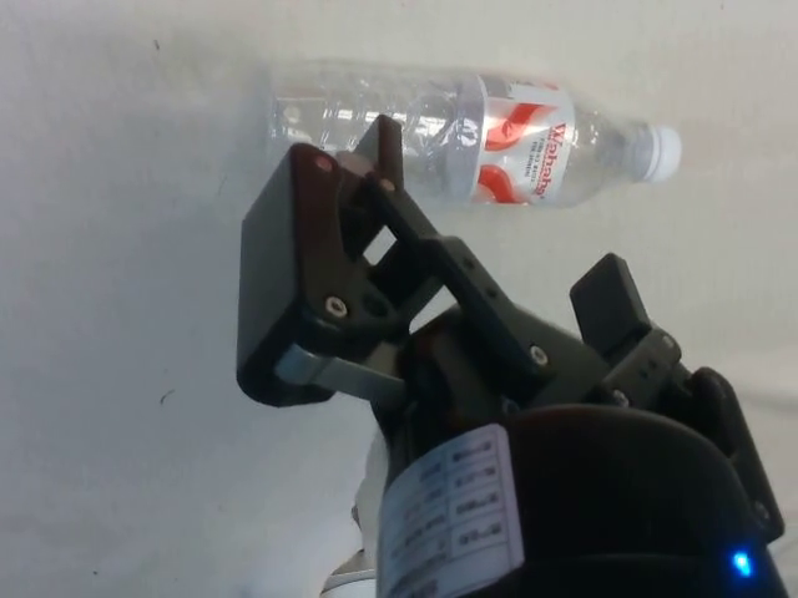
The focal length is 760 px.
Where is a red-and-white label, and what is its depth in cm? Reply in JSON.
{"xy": [528, 142], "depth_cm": 38.6}
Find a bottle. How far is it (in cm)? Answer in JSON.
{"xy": [486, 137], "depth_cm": 38.1}
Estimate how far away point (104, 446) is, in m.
0.555
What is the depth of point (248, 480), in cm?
59.5
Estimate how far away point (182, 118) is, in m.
0.416
